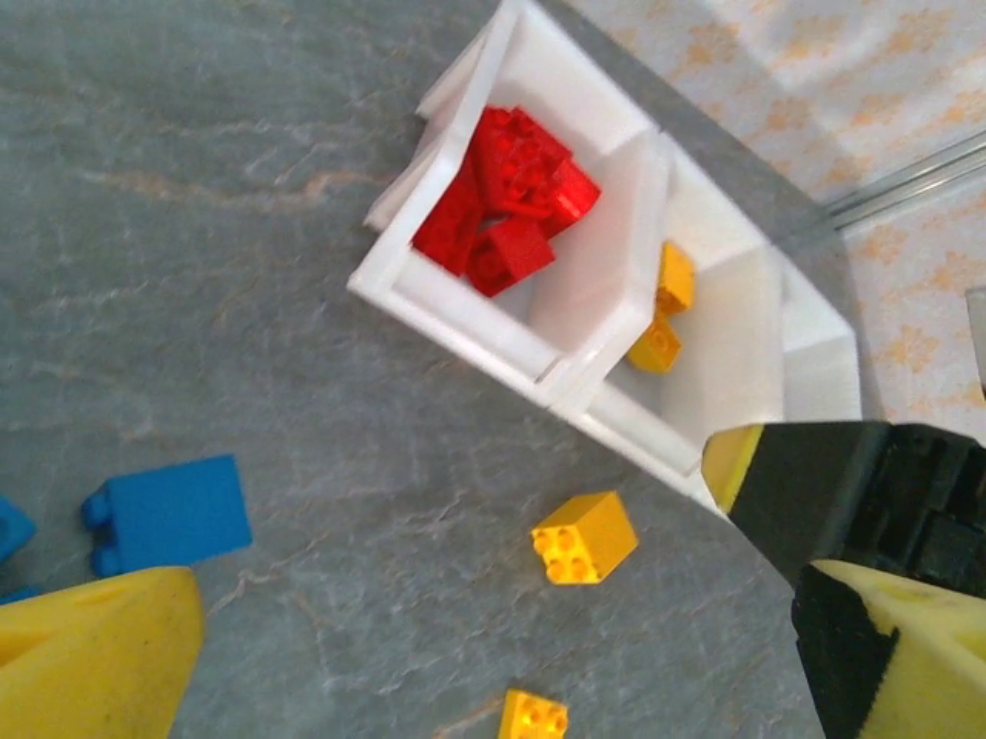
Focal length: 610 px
In the gripper's forward direction, the gap from the tips to the yellow lego at (584, 538) measures 0.164 m.
In the gripper's forward direction, the gap from the tips to the blue legos at (167, 513) measures 0.080 m.
To bring the tool in line with the yellow lego at (584, 538), nudge it right.
The blue legos at (167, 513) lies to the gripper's left.
